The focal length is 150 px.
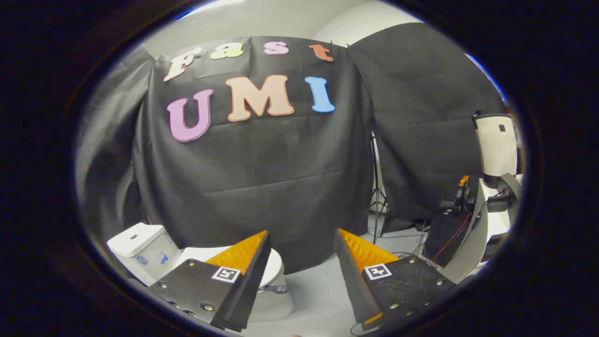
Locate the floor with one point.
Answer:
(318, 290)

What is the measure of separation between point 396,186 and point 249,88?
114.9 centimetres

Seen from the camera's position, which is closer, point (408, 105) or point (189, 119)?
point (189, 119)

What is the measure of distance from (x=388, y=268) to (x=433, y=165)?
36.25 inches

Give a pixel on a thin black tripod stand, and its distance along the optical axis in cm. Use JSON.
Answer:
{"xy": [379, 196], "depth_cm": 105.0}

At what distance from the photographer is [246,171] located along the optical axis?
734mm

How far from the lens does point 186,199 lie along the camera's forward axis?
0.65 metres

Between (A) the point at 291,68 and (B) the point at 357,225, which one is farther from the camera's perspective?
(B) the point at 357,225

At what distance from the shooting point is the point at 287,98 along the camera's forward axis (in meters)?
0.76

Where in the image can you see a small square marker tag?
(226, 274)

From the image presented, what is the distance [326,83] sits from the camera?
2.743 ft

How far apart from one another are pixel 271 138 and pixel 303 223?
55.9cm

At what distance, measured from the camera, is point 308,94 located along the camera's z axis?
2.625 feet

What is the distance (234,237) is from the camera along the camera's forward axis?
732mm

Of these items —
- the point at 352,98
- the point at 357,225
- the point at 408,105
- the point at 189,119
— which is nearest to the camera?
the point at 189,119

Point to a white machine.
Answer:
(491, 193)

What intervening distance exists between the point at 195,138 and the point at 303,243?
915 millimetres

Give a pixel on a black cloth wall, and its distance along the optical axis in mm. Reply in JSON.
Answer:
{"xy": [261, 187], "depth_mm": 759}

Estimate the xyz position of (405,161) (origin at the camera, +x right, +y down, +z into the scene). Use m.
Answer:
(0.637, -0.094, 0.795)

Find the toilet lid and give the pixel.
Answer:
(199, 252)

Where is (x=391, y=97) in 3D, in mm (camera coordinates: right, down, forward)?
(590, -590, 768)

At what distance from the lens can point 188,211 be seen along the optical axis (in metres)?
0.66

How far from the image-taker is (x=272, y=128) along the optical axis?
75.4 cm
